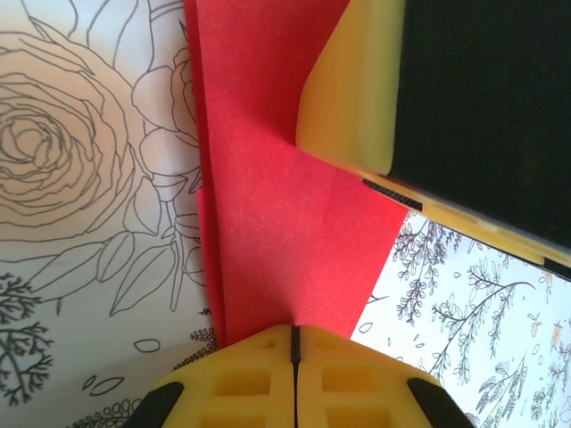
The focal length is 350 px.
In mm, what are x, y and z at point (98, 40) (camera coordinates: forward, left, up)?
(70, 39, 35)

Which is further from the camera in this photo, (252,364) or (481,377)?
(481,377)

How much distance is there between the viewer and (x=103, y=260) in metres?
0.070

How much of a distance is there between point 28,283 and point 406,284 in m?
0.115

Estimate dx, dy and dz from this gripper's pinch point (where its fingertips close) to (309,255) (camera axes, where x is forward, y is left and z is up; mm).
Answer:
(3, -4, 23)

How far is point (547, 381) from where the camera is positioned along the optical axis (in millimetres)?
217

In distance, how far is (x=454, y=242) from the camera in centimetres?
15.1

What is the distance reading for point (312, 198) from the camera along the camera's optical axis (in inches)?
3.81

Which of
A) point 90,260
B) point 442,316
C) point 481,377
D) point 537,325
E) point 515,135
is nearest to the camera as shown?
point 515,135

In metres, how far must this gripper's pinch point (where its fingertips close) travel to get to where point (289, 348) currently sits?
0.018

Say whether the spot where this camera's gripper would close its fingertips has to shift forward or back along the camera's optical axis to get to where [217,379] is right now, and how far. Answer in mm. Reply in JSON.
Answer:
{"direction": "back", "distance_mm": 26}

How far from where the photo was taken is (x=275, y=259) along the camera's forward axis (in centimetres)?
9.1

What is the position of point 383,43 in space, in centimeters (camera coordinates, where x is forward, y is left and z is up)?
(5.0, -1.4, 2.5)

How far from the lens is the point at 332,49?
6.5 cm

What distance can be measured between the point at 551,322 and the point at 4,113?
0.288 meters

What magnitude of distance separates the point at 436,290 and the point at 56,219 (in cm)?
13.4

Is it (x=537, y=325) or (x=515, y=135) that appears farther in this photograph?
(x=537, y=325)

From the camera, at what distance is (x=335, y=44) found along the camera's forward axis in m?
0.064

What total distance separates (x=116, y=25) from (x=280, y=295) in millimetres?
73

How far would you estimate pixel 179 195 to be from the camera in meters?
0.080

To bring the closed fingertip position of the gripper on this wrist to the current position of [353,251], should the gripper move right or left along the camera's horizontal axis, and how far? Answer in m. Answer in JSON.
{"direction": "right", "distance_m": 0.019}

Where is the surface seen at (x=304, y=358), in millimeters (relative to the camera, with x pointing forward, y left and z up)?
(72, -3, -30)

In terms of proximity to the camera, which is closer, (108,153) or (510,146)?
(510,146)

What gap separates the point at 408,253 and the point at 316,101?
8.0cm

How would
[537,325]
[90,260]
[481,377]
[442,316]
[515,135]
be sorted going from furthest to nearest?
[537,325], [481,377], [442,316], [90,260], [515,135]

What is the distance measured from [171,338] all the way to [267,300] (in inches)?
0.98

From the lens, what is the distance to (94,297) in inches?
2.72
